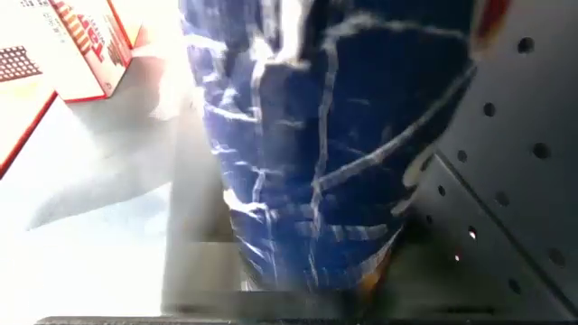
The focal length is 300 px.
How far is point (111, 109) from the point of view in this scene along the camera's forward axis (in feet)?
1.034

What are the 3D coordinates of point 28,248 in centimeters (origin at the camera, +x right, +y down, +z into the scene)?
(-17.6, 5.9, 20.0)

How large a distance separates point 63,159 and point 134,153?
6.3cm

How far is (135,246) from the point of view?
19.8 centimetres

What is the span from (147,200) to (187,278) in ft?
0.252

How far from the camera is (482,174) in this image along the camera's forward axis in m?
0.118

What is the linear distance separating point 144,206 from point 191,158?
0.057m

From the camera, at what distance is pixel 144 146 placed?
27.1 cm

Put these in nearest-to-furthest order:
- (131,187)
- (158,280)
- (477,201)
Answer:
(477,201) → (158,280) → (131,187)

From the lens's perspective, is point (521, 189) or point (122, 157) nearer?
point (521, 189)

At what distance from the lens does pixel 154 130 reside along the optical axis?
0.947 ft

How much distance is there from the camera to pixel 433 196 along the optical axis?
0.498ft

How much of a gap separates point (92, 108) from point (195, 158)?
0.154 m

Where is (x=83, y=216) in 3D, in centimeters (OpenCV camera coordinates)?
(-15.1, 4.0, 21.8)

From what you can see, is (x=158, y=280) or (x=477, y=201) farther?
(x=158, y=280)

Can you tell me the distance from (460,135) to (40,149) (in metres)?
0.339

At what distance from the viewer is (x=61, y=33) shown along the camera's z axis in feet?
0.851

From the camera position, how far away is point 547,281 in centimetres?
10.1

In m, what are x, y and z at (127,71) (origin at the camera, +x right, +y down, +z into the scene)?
(-0.203, -0.117, 0.374)

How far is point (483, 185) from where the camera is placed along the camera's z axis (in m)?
0.119

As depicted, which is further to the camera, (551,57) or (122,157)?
(122,157)

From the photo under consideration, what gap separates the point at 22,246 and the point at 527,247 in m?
0.289

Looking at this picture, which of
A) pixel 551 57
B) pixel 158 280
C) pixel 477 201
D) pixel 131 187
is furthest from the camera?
pixel 131 187
